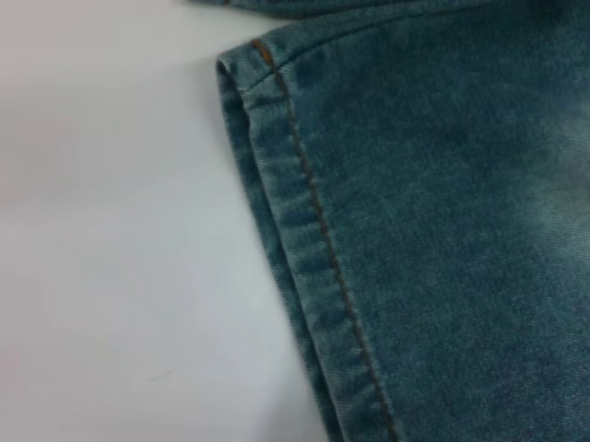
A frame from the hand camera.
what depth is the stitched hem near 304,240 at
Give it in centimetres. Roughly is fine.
20 centimeters
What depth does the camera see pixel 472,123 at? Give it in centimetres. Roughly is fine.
20 centimeters
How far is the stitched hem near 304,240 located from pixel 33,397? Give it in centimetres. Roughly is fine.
12 centimeters
